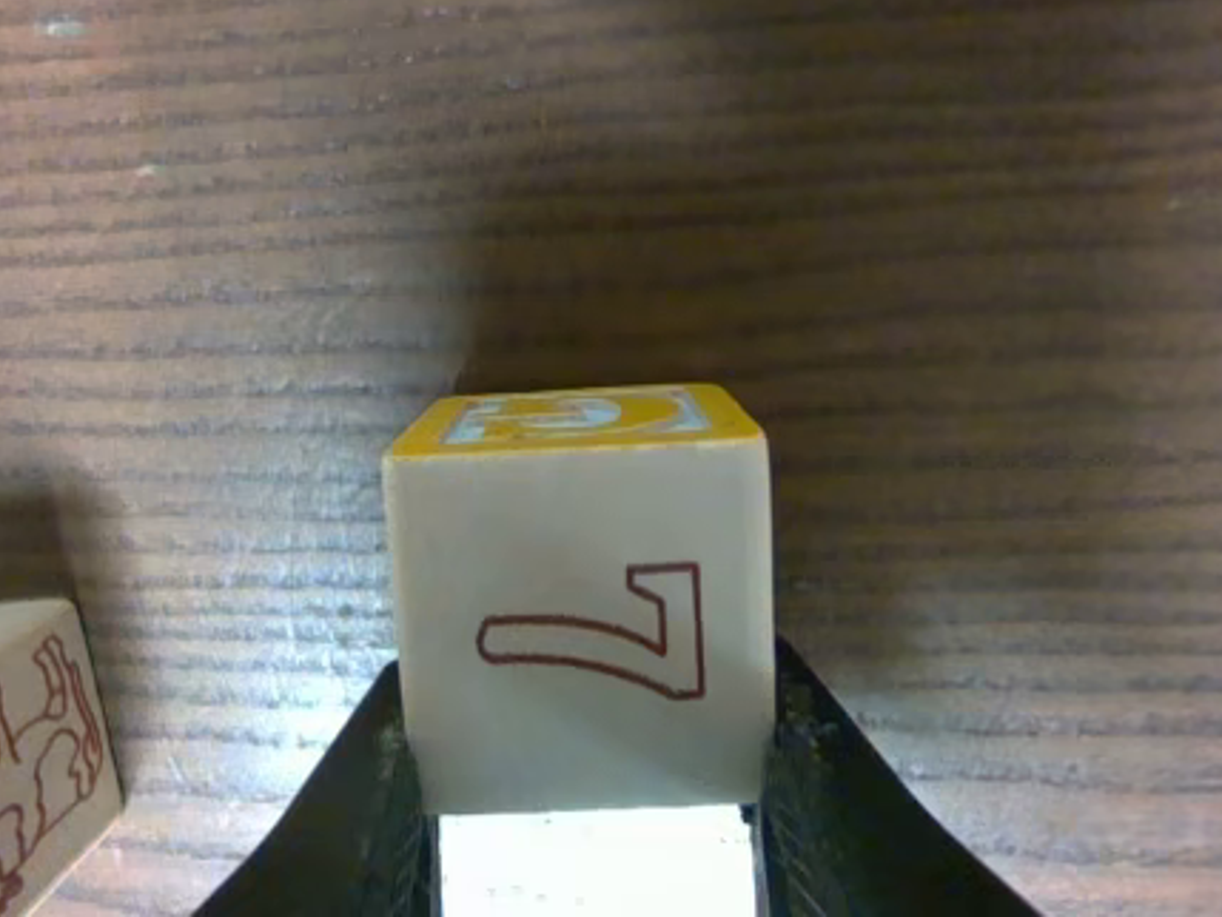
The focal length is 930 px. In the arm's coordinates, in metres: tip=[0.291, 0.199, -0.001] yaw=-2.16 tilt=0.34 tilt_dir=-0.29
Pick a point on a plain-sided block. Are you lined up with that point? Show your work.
Plain-sided block: pixel (579, 499)
Going straight down, the gripper lands at: (564, 739)
Error right in the picture ≈ 0.002 m
Error up in the picture ≈ 0.028 m
Picture right, in the arm's axes = (cos(yaw), sin(yaw)) = (cos(-2.16), sin(-2.16)) = (-0.556, -0.831)
Picture up, in the arm's axes = (-sin(yaw), cos(yaw)) = (0.831, -0.556)
Move = error right × picture right + error up × picture up = 0.002 × (-0.556, -0.831) + 0.028 × (0.831, -0.556) = (0.022, -0.017) m
Goal = tip + move = (0.291, 0.199) + (0.022, -0.017) = (0.313, 0.182) m
Length of the move = √(0.022² + (-0.017)²) = 0.028 m
Lined up (within 0.02 m)? 0.028 ≥ 0.02, so no
